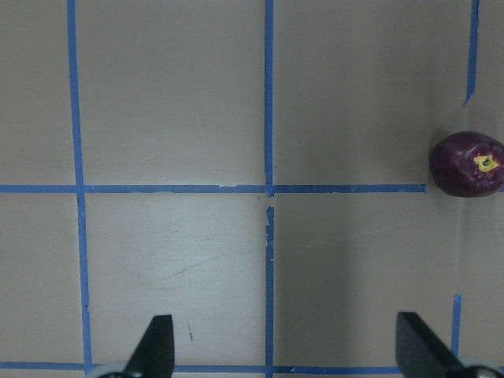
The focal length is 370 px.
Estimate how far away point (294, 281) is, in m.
0.466
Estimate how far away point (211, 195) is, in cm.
45.6
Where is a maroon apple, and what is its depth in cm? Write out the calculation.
Position in the image: (466, 161)
Endpoints: (466, 131), (466, 196)
Span in pixels = 196 - 131 = 65 px
Actual span: about 7.0 cm
Distance from the camera = focal length * actual span / span in pixels = 370 * 7.0 / 65 = 39.8 cm
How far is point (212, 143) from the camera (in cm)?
45.0
